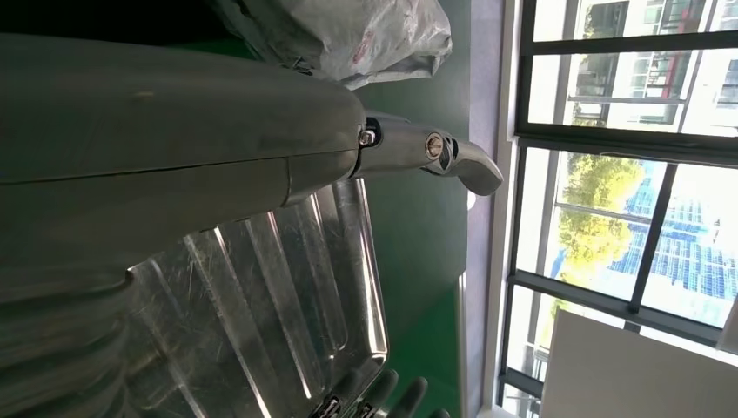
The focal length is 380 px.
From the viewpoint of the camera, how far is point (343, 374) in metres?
0.42

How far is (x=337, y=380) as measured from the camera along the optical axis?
0.41 m

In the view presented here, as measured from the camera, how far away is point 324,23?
6.90 inches
